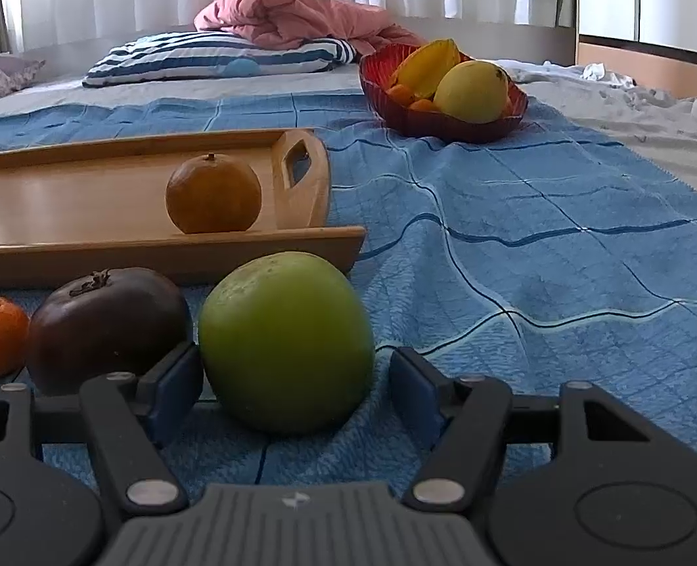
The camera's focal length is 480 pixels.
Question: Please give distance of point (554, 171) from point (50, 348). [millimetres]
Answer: 425

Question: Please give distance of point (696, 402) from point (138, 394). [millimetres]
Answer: 182

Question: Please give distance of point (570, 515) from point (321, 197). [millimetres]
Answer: 240

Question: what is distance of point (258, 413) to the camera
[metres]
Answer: 0.13

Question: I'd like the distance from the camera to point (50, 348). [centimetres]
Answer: 14

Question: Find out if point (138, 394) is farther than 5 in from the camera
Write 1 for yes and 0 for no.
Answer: 0

